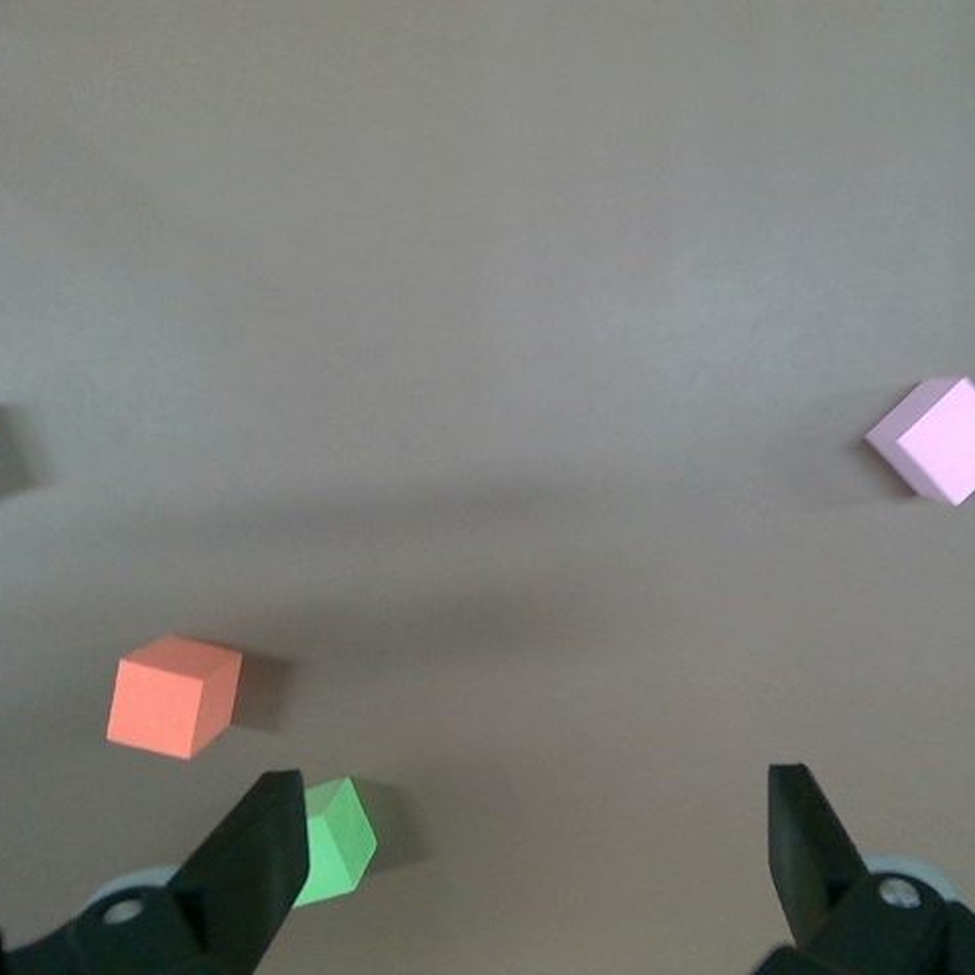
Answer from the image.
Query: If this picture were rotated 180 degrees, would the orange block at pixel 173,695 end up to the right or left of the pink block at pixel 945,437?
Result: right
Query: If the orange block at pixel 173,695 and the green block at pixel 340,841 exchange spots in this image, where does the orange block at pixel 173,695 sit relative to the green block at pixel 340,841, left or right?
Result: right
Query: An instruction says 'move ___ from the pink block at pixel 945,437 to reach the green block at pixel 340,841' in the camera's view. Which word would make it wrong, right or left?
Result: right
